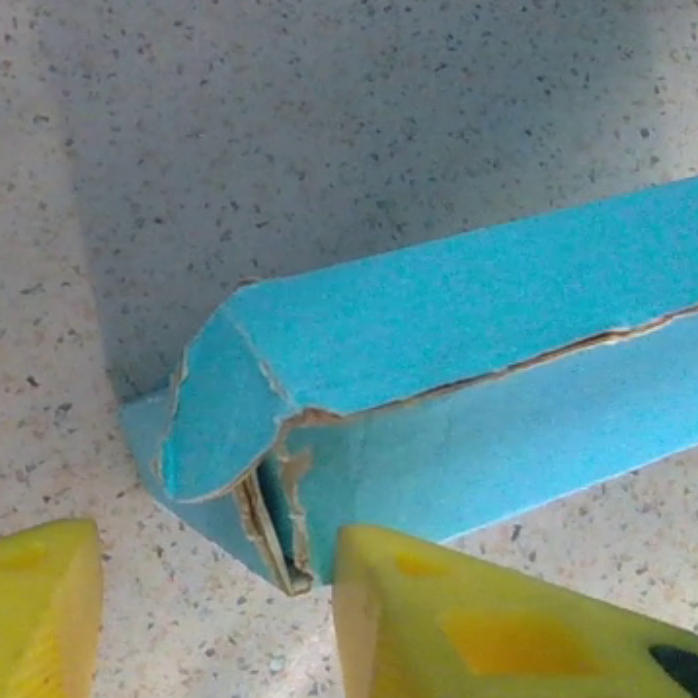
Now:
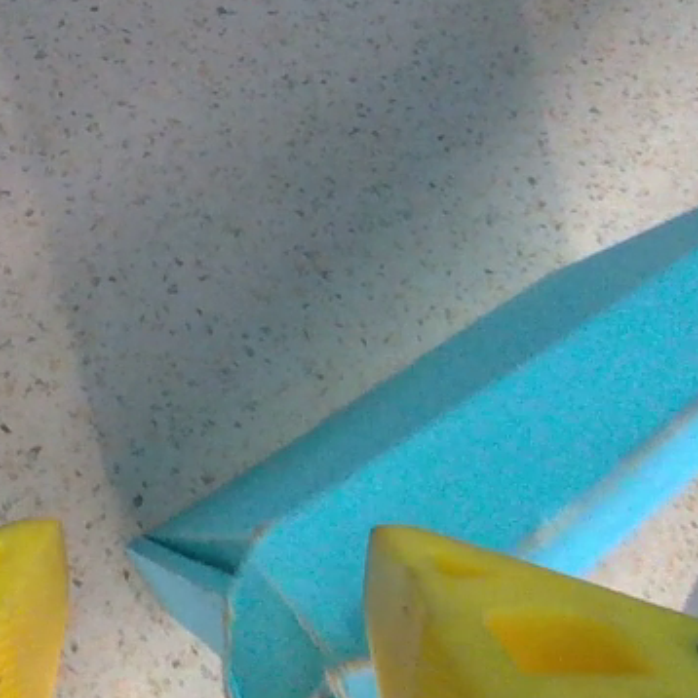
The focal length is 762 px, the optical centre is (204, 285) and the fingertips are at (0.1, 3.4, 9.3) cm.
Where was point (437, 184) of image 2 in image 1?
[534, 131]
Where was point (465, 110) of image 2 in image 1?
[570, 48]
